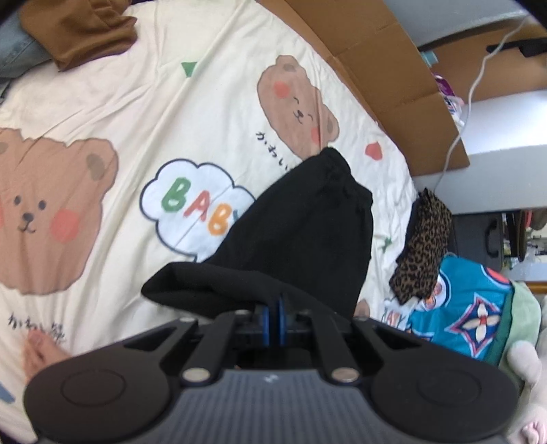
**Question:** What distance is pixel x=240, y=152 from the camera at? (in cm)
**Answer:** 35.4

**Question:** i need the depth for pixel x=291, y=332
(in cm)
**Answer:** 9.6

**Question:** Checking: how far is pixel x=395, y=243 from my camera right now? (in cm)
**Answer:** 59.4

**Question:** Say which is nearer to the lens: pixel x=345, y=79 or pixel x=106, y=189.
**Answer:** pixel x=106, y=189

**Question:** Pixel x=468, y=158 is how far from the camera? (in cm)
**Answer:** 53.6

**Question:** please estimate depth for pixel x=339, y=30
(in cm)
**Answer:** 47.7

